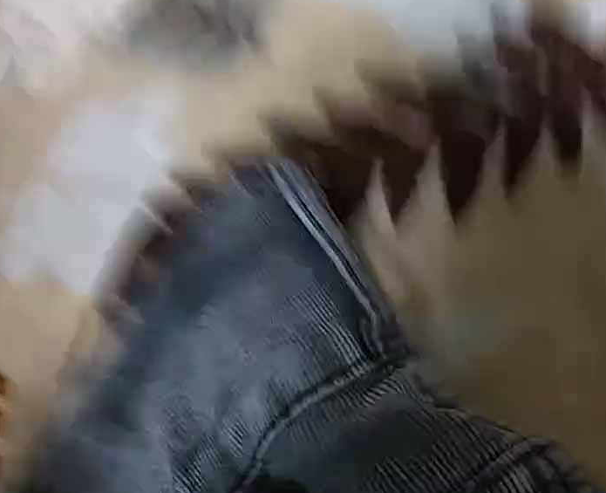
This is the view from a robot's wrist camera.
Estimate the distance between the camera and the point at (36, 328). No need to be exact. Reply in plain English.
The depth of the point at (36, 328) is 180 mm.
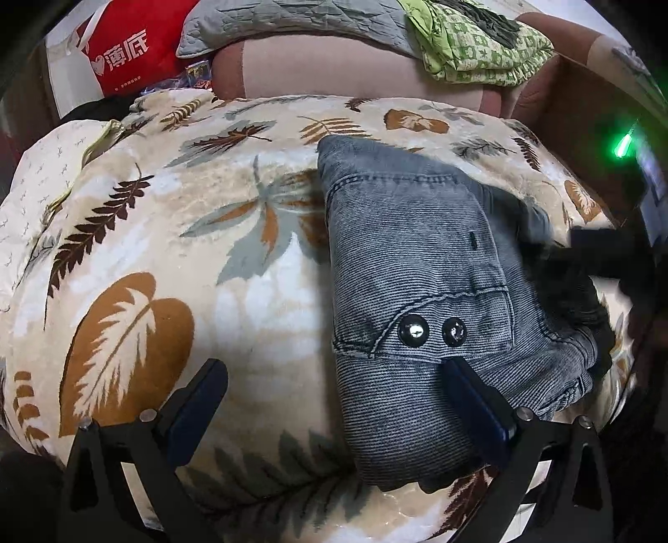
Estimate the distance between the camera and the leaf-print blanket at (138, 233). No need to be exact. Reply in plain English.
The depth of the leaf-print blanket at (138, 233) is 176 mm.
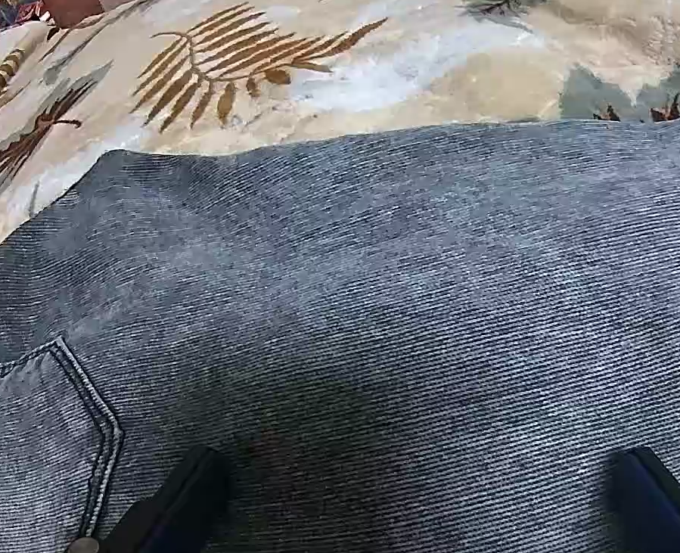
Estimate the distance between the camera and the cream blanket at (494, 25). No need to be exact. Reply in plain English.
The depth of the cream blanket at (494, 25) is 194 mm.
